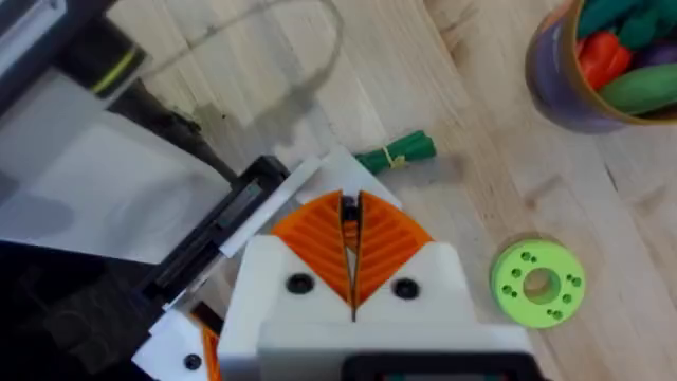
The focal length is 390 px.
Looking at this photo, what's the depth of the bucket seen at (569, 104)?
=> Estimated at 329mm.
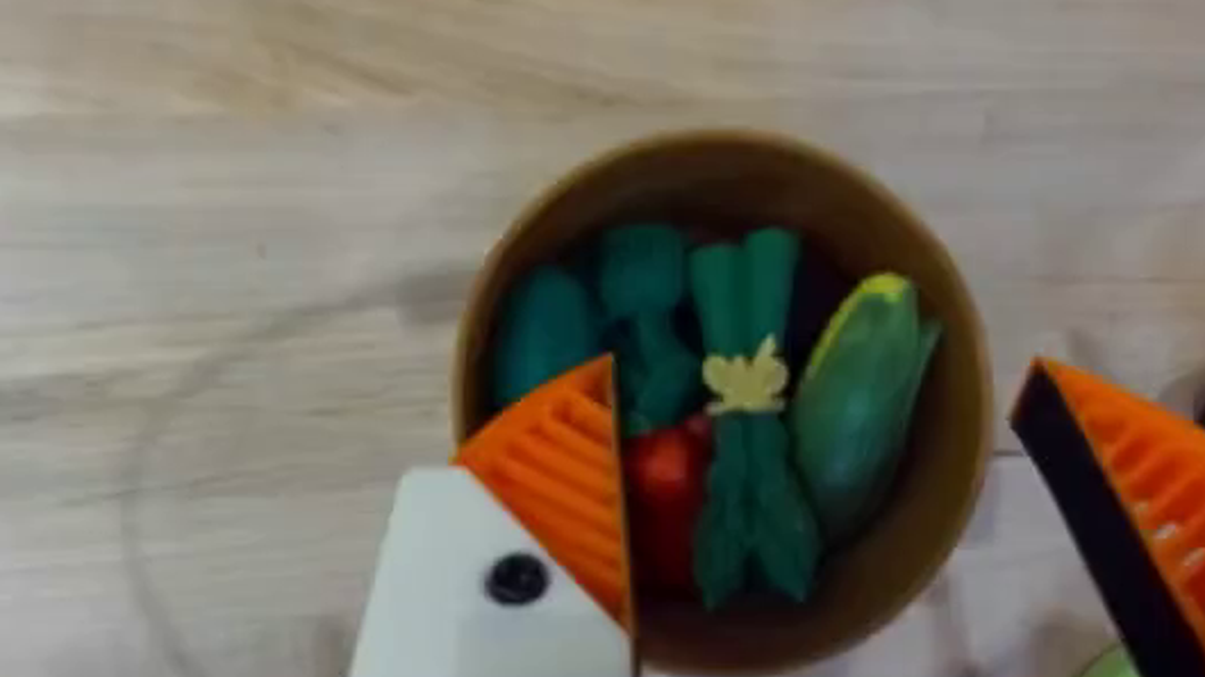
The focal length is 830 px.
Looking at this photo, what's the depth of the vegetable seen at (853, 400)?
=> Estimated at 218mm.
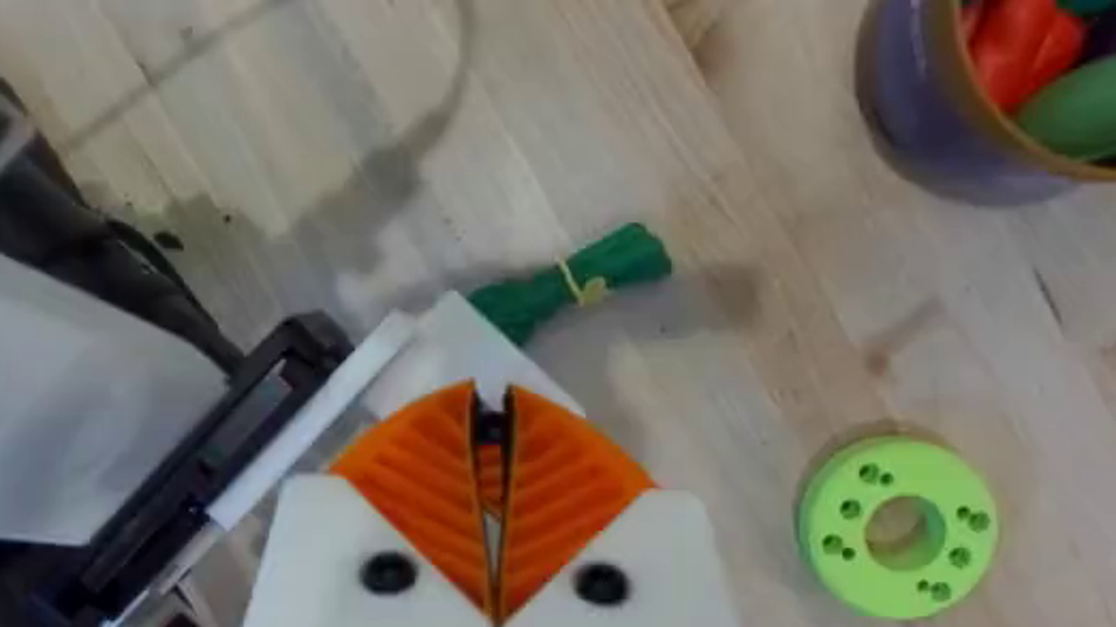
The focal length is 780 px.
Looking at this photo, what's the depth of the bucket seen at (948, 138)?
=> Estimated at 310mm.
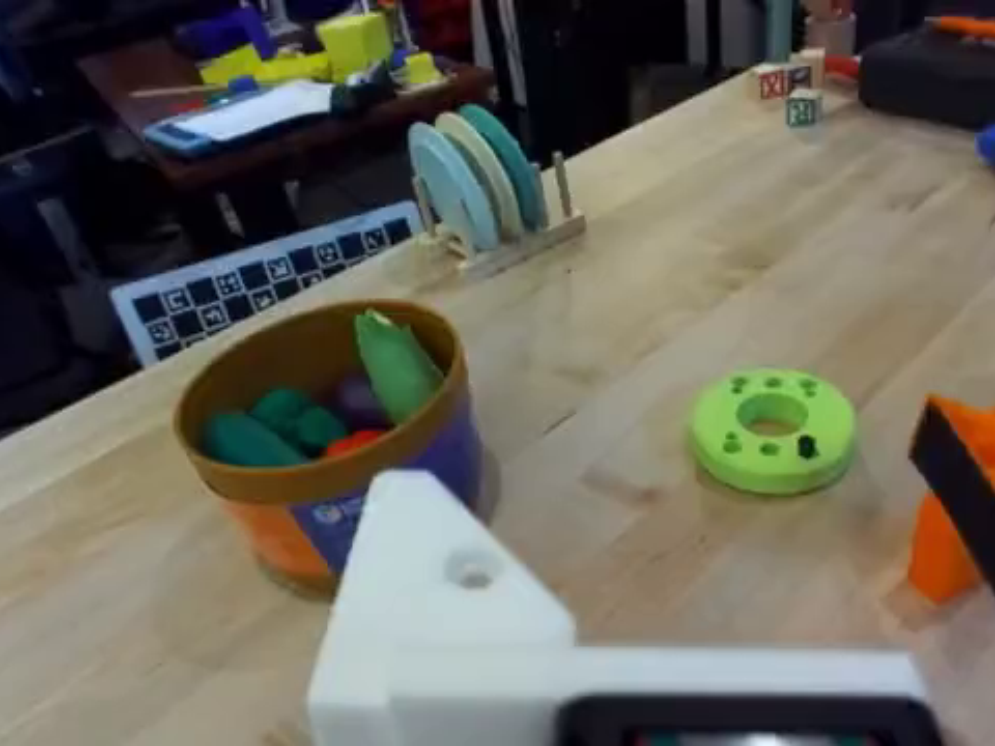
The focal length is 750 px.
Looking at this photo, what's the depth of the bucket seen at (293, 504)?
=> Estimated at 321mm.
